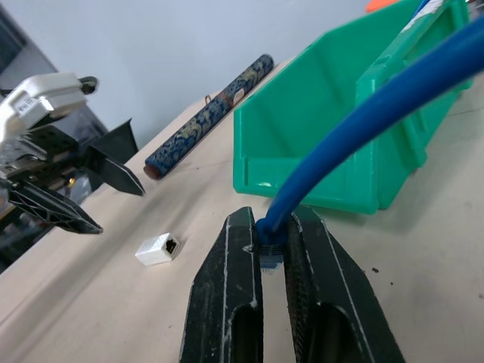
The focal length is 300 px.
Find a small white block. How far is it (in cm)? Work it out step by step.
Position in the image: (159, 249)
Opposite edges: (136, 257), (179, 243)
Size in pixels = sqrt((179 - 136)**2 + (257 - 243)**2) = 45 px
Actual size ~ 3.8 cm
Depth = focal length * actual size / size in pixels = 300 * 3.8 / 45 = 25.3 cm
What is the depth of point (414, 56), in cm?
16.5
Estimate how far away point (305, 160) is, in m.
0.06
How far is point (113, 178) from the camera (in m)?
0.29
